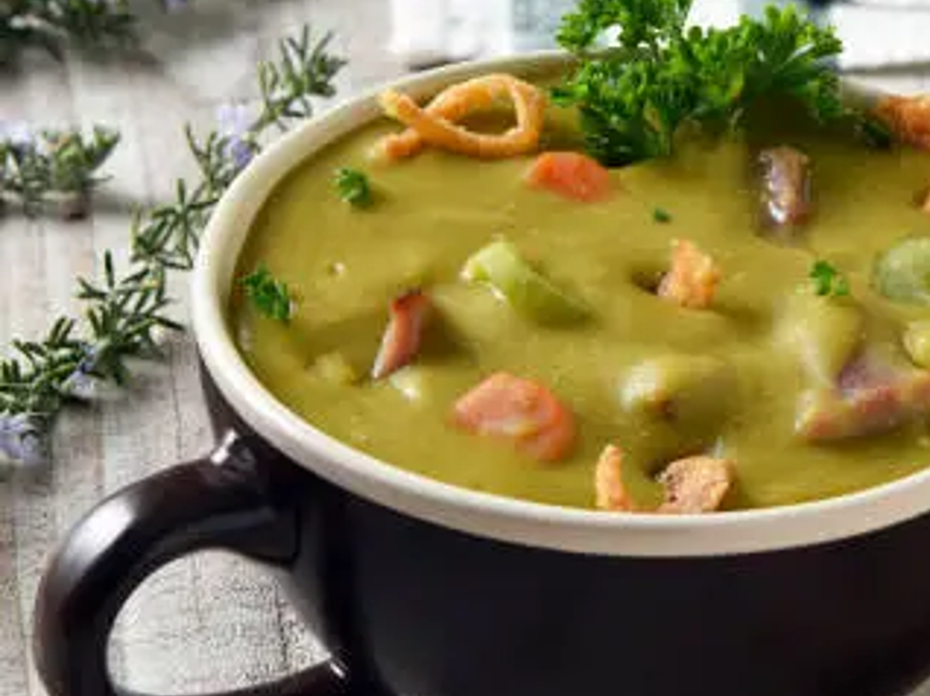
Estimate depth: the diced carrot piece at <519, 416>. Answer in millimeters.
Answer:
Approximately 489 millimeters.
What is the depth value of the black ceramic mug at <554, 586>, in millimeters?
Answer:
Approximately 474 millimeters.
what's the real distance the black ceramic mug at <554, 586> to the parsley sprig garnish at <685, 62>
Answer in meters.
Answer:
Approximately 0.10 meters.
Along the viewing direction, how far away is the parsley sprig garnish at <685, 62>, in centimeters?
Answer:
Approximately 54 centimeters.
